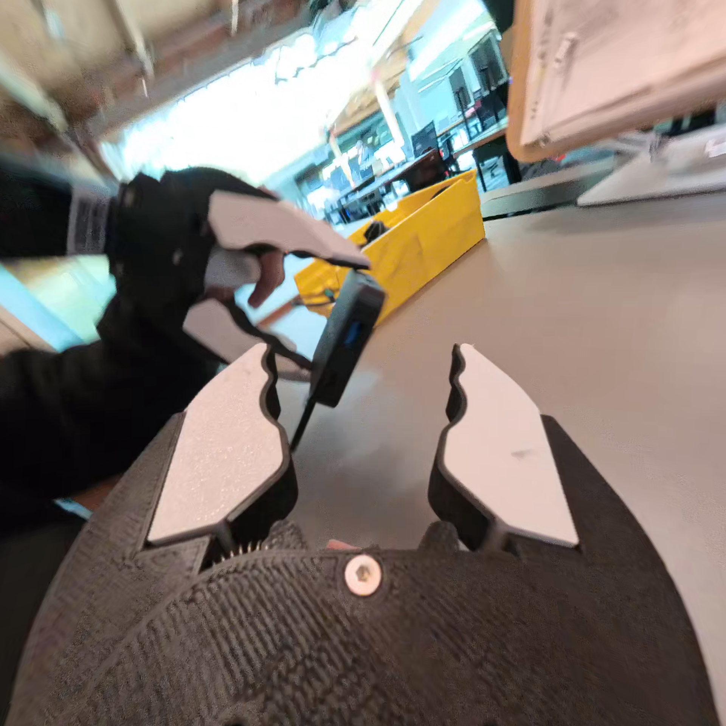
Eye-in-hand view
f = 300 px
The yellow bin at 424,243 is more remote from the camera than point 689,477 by 31.1 centimetres.
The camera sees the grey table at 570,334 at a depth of 24.4 centimetres.
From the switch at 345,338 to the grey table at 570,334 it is 20.8 centimetres.
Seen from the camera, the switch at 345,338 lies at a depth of 12.9 centimetres.
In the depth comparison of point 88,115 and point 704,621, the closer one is point 704,621.
